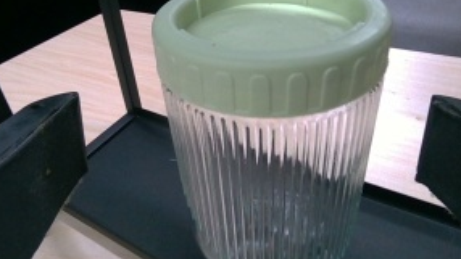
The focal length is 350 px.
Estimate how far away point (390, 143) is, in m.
0.28
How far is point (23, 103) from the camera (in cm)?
36.9
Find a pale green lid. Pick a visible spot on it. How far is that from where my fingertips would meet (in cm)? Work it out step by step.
Where the fingertips would meet: at (244, 100), depth ~ 11.2 cm
Pale green lid: at (266, 60), depth ~ 9.0 cm
Ahead = object depth - fingertip depth = 9.0 - 11.2 = -2.2 cm
Right of the fingertips ~ 0.4 cm
Down from the fingertips ~ -1.2 cm
Distance = sqrt(ahead**2 + right**2 + down**2) = sqrt((-2.2)**2 + 0.4**2 + (-1.2)**2) = 2.5 cm
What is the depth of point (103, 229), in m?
0.21
